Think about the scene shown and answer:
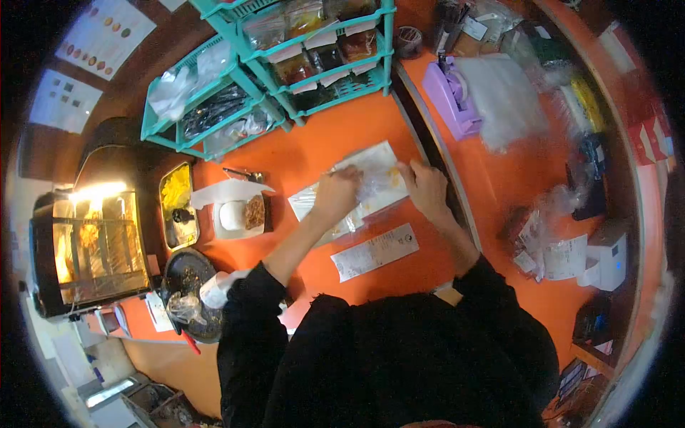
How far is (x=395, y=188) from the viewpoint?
0.39 m

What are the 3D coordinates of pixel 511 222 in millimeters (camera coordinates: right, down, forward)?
(397, 3, 420)

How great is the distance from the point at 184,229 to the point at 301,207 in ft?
1.97

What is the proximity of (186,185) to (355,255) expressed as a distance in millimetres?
634

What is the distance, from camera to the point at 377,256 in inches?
22.85

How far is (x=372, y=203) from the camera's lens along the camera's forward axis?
0.39 m

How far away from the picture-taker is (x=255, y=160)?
641 mm

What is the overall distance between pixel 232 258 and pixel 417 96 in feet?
2.29

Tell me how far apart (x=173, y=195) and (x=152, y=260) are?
277mm

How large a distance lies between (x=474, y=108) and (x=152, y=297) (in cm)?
136.5

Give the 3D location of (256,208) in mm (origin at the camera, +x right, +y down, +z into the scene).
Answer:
(-258, -37, 592)

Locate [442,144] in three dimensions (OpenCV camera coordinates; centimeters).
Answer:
(23.6, -18.9, 48.1)

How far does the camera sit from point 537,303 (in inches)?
14.67

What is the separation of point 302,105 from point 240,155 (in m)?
0.26

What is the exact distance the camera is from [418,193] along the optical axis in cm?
35.0

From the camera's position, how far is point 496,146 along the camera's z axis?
1.457 ft

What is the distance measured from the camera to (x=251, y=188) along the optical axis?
23.88 inches

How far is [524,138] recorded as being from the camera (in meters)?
0.42
